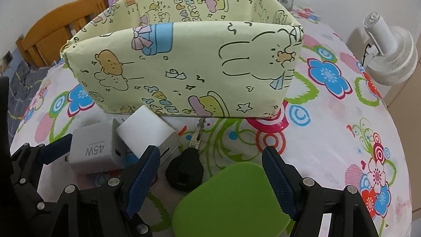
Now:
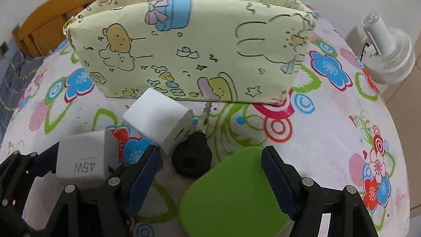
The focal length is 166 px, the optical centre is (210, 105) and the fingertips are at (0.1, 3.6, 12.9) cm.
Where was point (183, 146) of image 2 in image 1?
[176, 161]
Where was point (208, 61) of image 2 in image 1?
[196, 81]
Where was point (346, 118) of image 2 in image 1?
[344, 128]
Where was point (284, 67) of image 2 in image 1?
[274, 83]
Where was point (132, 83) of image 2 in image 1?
[128, 101]
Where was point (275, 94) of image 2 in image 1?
[267, 109]
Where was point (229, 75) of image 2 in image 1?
[218, 94]
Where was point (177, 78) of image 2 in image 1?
[169, 97]
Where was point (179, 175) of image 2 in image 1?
[173, 189]
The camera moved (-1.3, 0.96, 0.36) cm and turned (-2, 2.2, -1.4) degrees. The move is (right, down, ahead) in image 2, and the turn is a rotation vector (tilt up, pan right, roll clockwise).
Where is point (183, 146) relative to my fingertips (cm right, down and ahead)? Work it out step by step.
In image 1: (176, 161)
Lens distortion: small
With the camera's turn undone = (176, 161) rotated by (2, -2.2, 1.4) degrees = (168, 154)
Disparity in x = 168 - 183 = -15 px
Pixels from centre = 168 - 210 = -42 px
Depth = (focal length · move right - pixels from centre · move ahead) / disparity = (166 · (-1.3) - (-42) · 0.36) / (-15) = (-215.8 - (-15.12)) / (-15) = -200.68 / (-15) = 13.4 cm
Right of the camera ≈ -2.3 cm
Down from the camera ≈ 3.4 cm
Offset = (right, down, depth) - fingertips = (-2.3, 3.4, 13.4) - (0.1, 3.6, 12.9) = (-2.4, -0.2, 0.5) cm
Between the fingers? maybe
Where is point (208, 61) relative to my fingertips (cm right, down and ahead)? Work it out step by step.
In image 1: (196, 81)
Lens distortion: small
With the camera's turn undone = (196, 81) rotated by (2, -2.2, 1.4) degrees = (190, 75)
Disparity in x = 190 - 208 = -18 px
Pixels from centre = 190 - 210 = -20 px
Depth = (focal length · move right - pixels from centre · move ahead) / disparity = (166 · (-1.3) - (-20) · 0.36) / (-18) = (-215.8 - (-7.2)) / (-18) = -208.6 / (-18) = 11.6 cm
Right of the camera = (x - centre x) · depth / focal length = (208 - 210) · 11.6 / 166 = -0.1 cm
Down from the camera = (y - centre y) · depth / focal length = (61 - 105) · 11.6 / 166 = -3.1 cm
Offset = (right, down, depth) - fingertips = (-0.1, -3.1, 11.6) - (0.1, 3.6, 12.9) = (-0.2, -6.7, -1.3) cm
Between the fingers? no
